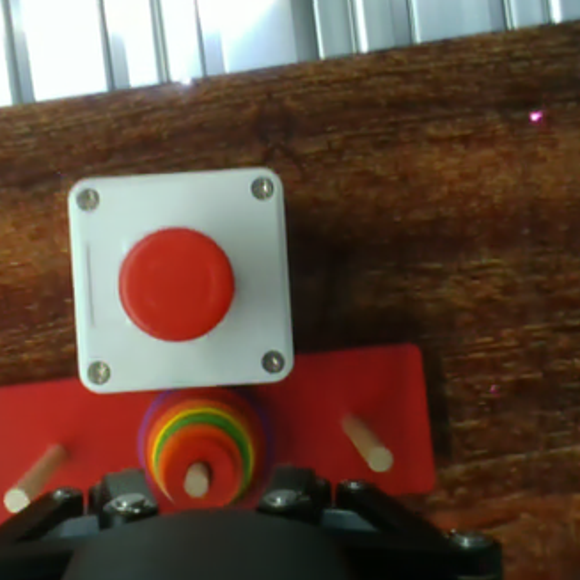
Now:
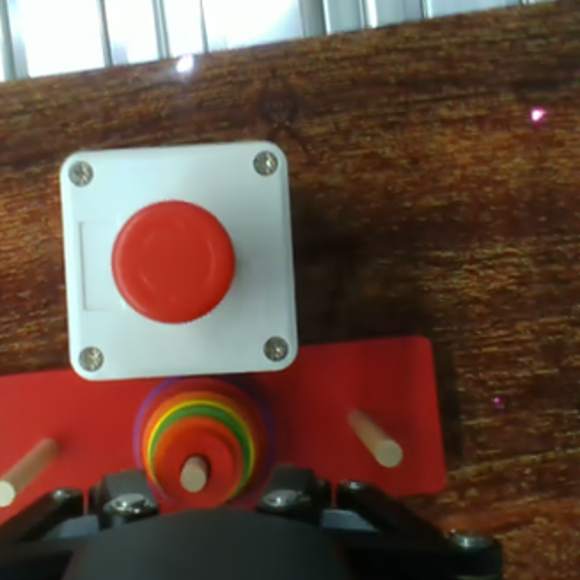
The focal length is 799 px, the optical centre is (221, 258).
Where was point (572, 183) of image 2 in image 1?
[553, 197]
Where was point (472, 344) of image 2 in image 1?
[459, 351]
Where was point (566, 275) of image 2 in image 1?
[549, 285]
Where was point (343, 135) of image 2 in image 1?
[335, 154]
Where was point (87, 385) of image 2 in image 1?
[94, 396]
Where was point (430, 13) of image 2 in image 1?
[417, 32]
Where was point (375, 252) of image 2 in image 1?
[366, 265]
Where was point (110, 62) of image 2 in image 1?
[113, 86]
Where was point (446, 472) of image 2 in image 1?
[435, 472]
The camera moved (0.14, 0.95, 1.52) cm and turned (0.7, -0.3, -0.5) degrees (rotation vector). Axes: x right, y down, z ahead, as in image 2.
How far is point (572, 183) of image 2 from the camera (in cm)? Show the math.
Match in image 1: (553, 197)
Lens distortion: small
With the camera's turn undone = (553, 197) rotated by (-0.7, 0.3, 0.5) degrees = (558, 210)
Shift in y = 210 - 183 = 27 px
Pixels from centre = 210 - 258 = -48 px
Depth = (focal length × move down - pixels from centre × move ahead) / shift = (799 × 0.95 - (-48) × 1.52) / 27 = (759.05 - (-72.96)) / 27 = 832.01 / 27 = 30.8 cm
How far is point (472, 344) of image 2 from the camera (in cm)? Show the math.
Match in image 1: (459, 351)
Lens distortion: small
With the camera's turn undone = (459, 351) rotated by (-0.7, 0.3, 0.5) degrees = (463, 363)
Shift in y = 363 - 344 = 19 px
Pixels from centre = 363 - 258 = 105 px
Depth = (focal length × move down - pixels from centre × move ahead) / shift = (799 × 0.95 - 105 × 1.52) / 19 = (759.05 - 159.6) / 19 = 599.45 / 19 = 31.6 cm
